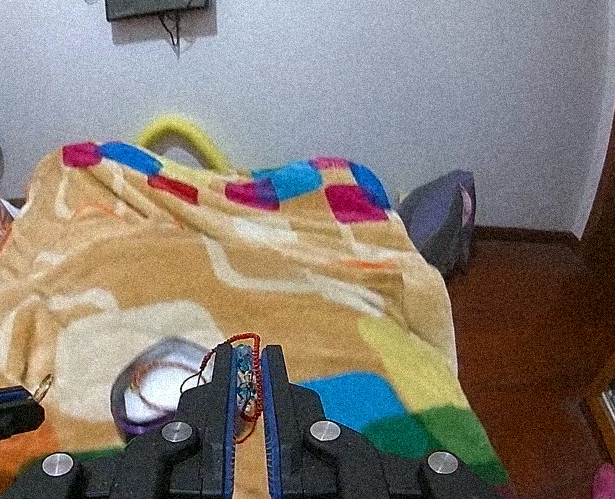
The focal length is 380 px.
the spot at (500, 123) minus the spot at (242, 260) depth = 1.0 metres
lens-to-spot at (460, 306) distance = 1.3 metres
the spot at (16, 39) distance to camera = 1.1 metres
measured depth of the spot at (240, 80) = 1.3 metres
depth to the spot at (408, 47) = 1.3 metres
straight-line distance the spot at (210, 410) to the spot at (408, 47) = 1.5 metres
